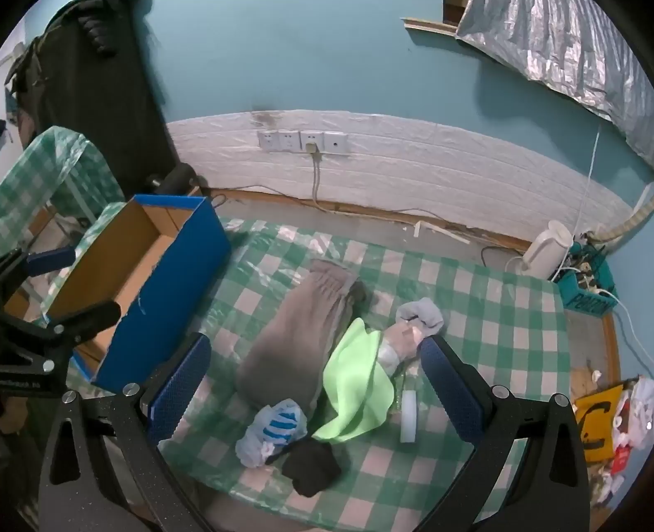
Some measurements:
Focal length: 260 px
Operator: Which is nearer to the camera, would you say: the point at 393,397 or the point at 404,75?
a) the point at 404,75 b) the point at 393,397
Robot: b
Operator: how far away is the point at 363,300 from the camera in this shot
a) 93.6 centimetres b) 33.7 centimetres c) 56.1 centimetres
Robot: b
Operator: Distance of the point at 130,313 from the lens?
a) 3.0 centimetres b) 11.4 centimetres c) 22.5 centimetres d) 5.8 centimetres
Robot: c
Operator: which one closer to camera, the point at 170,248 or the point at 258,65?
a) the point at 170,248 b) the point at 258,65
Robot: a
Operator: Can you tell how far the point at 489,191 is from the camera?
a) 73.3 centimetres b) 46.9 centimetres
Robot: a
Operator: how far is the point at 170,248 from the point at 130,313 in real life
a) 18.0 centimetres b) 9.9 centimetres
Robot: b
